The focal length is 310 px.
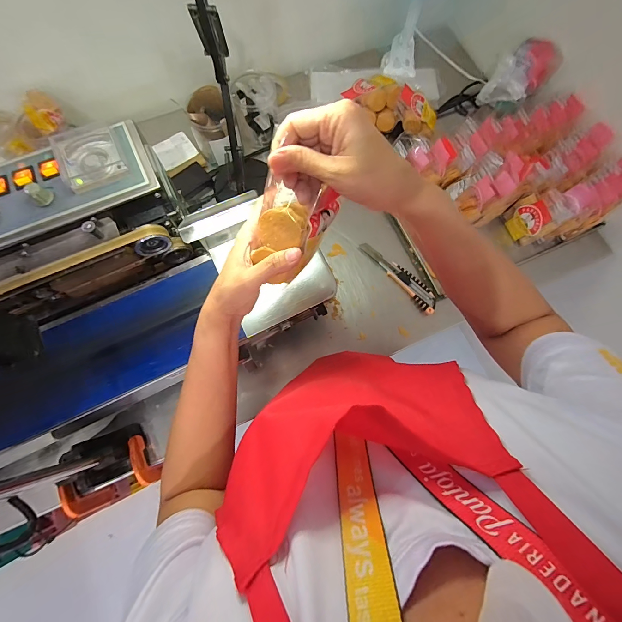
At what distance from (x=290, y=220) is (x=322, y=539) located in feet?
0.745

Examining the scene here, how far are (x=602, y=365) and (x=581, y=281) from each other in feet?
1.844

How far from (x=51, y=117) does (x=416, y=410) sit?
2.779ft

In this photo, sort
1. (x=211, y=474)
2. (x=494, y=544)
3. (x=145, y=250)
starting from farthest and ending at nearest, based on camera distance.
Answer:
(x=145, y=250) → (x=211, y=474) → (x=494, y=544)

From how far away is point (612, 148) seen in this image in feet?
1.948

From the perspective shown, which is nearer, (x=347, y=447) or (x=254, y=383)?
(x=347, y=447)

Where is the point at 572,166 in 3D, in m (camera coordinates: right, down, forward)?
(0.524, -0.290, 0.605)

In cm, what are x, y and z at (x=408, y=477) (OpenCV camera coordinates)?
(6.8, 11.5, 22.1)

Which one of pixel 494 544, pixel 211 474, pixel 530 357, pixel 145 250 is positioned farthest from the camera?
pixel 145 250

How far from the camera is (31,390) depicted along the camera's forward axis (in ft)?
1.558

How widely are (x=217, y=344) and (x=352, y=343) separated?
1.151 feet

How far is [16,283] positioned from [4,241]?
2.14 inches

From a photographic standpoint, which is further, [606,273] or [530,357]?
[606,273]

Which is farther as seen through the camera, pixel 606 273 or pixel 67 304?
pixel 606 273

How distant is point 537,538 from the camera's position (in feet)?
0.543

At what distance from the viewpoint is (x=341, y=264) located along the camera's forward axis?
659mm

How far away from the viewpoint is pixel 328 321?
0.636 m

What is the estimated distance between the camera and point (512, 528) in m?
0.173

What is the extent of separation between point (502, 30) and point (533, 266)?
22.23 inches

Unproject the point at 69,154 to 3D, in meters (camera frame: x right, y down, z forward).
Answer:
(-0.316, -0.207, 0.409)

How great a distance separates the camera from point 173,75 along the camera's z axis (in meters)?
0.771

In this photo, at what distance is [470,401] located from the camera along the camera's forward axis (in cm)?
25.1

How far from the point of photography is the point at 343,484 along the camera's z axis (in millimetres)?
220
